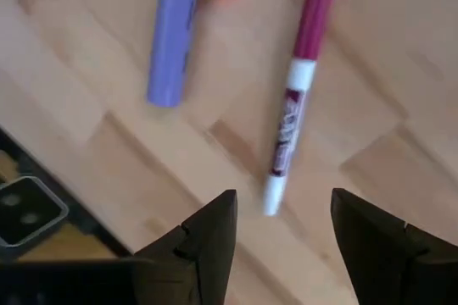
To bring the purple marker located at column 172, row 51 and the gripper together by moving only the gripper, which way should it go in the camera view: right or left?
left
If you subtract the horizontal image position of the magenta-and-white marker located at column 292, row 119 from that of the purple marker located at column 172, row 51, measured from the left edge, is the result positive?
no
